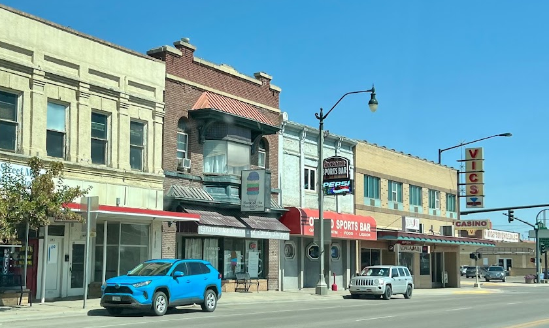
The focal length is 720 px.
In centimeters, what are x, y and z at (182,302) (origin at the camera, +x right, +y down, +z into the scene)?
(-268, 402, 2071)

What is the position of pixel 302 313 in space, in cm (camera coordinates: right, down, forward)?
(83, 450, 2154)

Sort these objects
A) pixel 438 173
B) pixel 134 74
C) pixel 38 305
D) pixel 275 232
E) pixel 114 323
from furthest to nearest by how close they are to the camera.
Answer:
1. pixel 438 173
2. pixel 275 232
3. pixel 134 74
4. pixel 38 305
5. pixel 114 323

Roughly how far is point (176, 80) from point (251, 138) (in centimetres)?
507

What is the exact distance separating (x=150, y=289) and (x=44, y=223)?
346cm

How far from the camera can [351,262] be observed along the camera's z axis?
134 ft

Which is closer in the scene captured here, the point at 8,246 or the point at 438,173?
the point at 8,246

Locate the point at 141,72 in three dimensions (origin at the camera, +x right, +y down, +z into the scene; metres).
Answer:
(-5.18, -3.58, 27.78)

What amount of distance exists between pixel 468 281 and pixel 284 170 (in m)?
39.8

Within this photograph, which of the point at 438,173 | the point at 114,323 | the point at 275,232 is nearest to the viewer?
the point at 114,323

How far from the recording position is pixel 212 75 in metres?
31.3

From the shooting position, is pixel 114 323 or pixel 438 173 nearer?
pixel 114 323

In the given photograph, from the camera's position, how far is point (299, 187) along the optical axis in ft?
120

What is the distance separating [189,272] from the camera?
21.3 m

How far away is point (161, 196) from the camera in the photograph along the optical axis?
2793 centimetres

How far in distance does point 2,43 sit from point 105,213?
638 centimetres

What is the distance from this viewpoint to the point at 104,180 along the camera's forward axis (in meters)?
25.7

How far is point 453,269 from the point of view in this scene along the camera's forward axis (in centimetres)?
5186

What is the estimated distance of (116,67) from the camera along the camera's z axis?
26.8 m

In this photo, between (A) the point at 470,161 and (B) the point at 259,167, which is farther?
(A) the point at 470,161

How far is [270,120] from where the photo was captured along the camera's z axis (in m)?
34.4

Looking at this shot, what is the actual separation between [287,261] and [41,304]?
607 inches

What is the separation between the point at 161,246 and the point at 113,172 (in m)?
3.74
